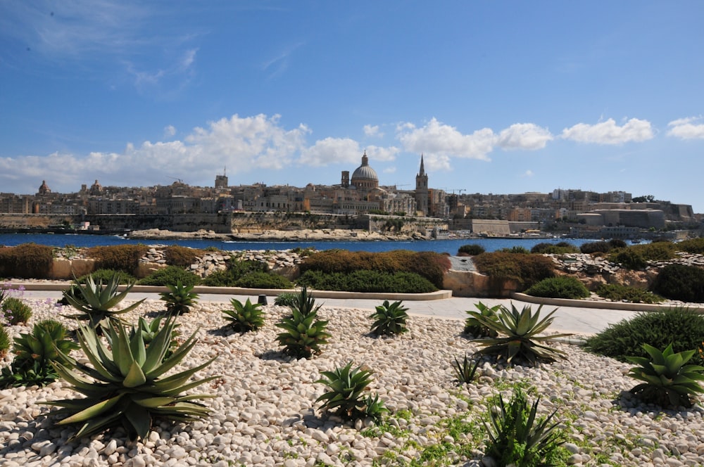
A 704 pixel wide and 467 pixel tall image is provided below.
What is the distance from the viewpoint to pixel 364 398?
440cm

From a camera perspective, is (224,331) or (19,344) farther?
(224,331)

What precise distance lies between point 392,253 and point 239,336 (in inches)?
310

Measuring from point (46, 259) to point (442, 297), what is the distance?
11.6 m

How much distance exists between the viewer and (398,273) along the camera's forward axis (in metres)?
12.8

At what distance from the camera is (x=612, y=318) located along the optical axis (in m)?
9.21

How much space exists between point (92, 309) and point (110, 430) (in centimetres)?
354

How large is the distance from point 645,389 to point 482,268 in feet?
28.3

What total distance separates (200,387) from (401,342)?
10.9 ft

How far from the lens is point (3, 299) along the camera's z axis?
832 centimetres

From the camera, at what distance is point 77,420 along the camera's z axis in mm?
3572

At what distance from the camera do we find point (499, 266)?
517 inches

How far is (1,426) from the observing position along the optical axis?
3840mm

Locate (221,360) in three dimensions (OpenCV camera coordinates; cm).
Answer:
(-172, 167, 600)

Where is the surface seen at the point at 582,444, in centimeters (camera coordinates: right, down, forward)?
(199, 182, 394)

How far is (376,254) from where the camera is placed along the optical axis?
45.6 ft

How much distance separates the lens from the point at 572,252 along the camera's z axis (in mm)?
18344

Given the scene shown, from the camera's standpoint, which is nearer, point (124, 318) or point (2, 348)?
point (2, 348)

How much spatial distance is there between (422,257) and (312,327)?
24.5 ft

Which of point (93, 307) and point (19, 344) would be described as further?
point (93, 307)

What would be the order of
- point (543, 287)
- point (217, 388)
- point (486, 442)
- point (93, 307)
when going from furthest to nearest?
point (543, 287)
point (93, 307)
point (217, 388)
point (486, 442)

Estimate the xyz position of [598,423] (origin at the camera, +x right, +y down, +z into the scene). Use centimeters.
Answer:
(234, 180, 434)

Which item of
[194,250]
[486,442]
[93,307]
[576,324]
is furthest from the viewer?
[194,250]
